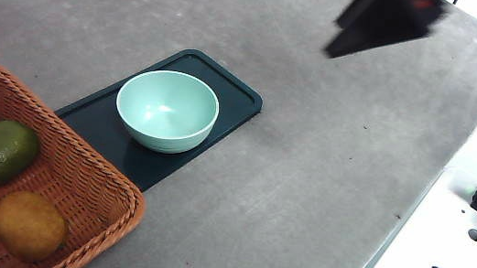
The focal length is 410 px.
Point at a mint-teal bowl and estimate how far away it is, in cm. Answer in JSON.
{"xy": [167, 107], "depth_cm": 56.8}
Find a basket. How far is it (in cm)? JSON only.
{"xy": [101, 205], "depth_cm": 44.5}
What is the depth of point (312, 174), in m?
0.567
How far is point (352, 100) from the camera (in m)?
0.678
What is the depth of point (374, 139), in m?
0.633
